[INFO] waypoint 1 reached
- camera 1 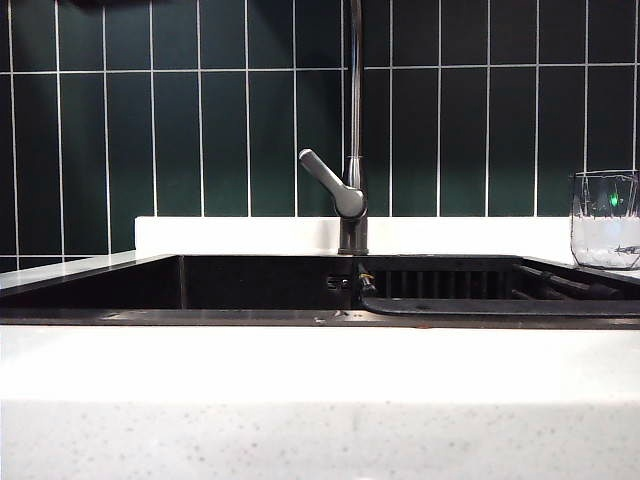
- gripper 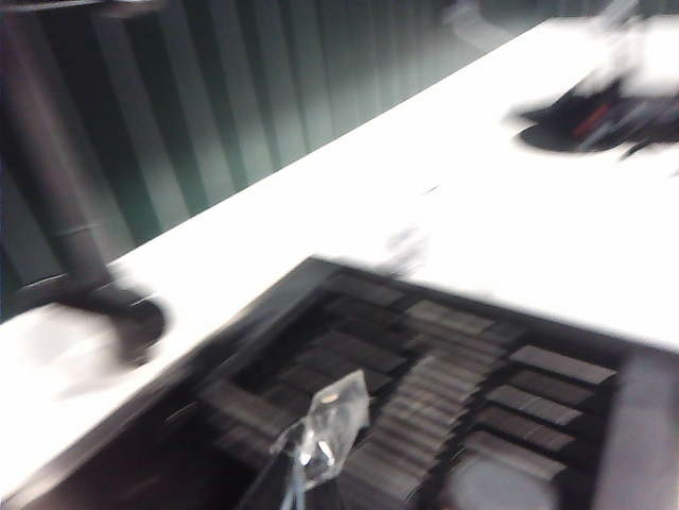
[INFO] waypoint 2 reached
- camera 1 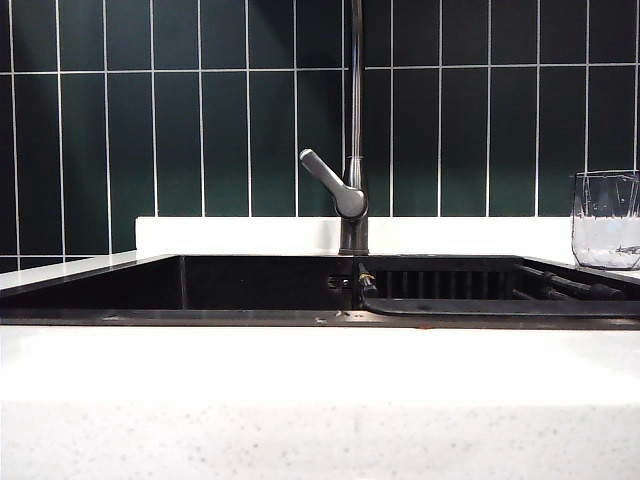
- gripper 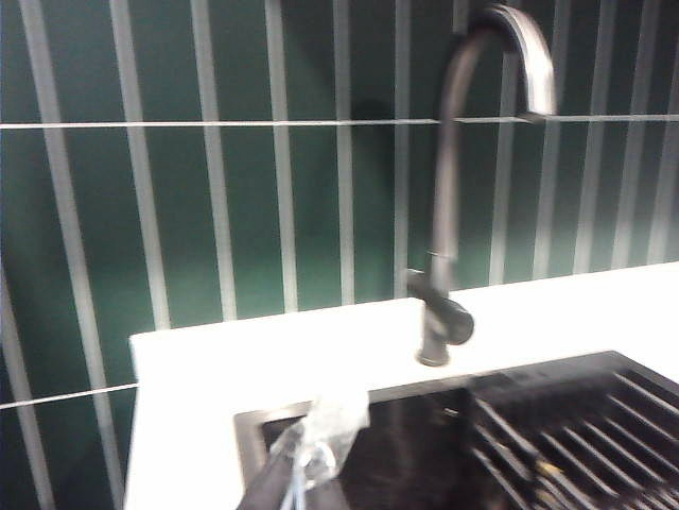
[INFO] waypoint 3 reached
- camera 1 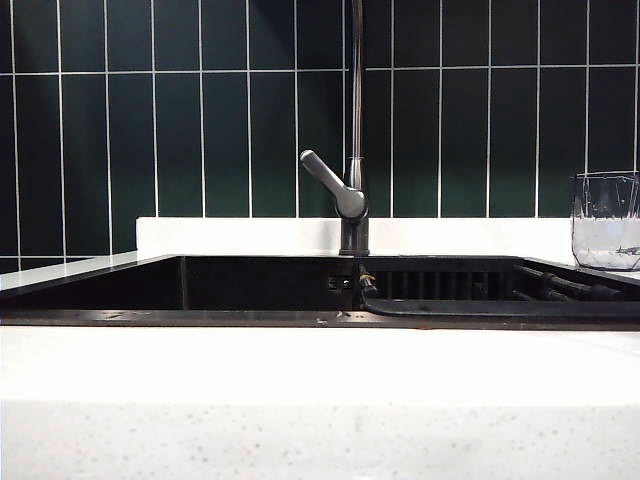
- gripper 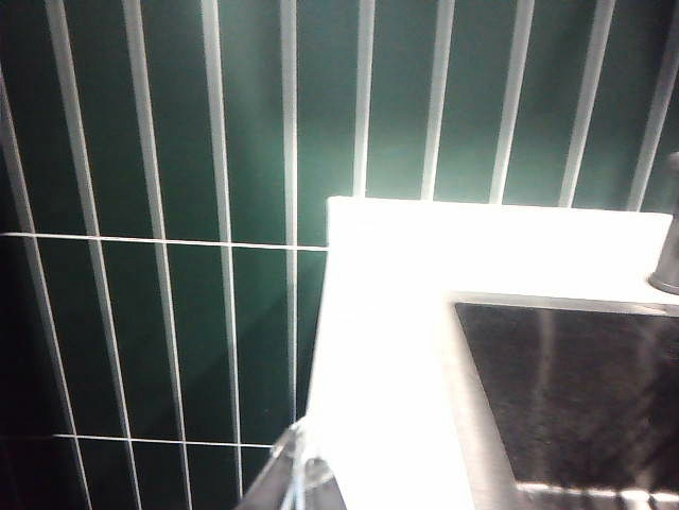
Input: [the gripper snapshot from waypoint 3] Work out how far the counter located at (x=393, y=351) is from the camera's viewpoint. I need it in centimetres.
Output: It's about 35 centimetres away.
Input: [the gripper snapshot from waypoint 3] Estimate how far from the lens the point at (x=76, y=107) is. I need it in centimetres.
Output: It's 51 centimetres away.
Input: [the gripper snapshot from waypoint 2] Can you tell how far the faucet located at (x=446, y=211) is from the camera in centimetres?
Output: I'd estimate 56 centimetres.
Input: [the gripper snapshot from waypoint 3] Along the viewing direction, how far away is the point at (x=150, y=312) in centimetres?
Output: Somewhere near 60 centimetres.
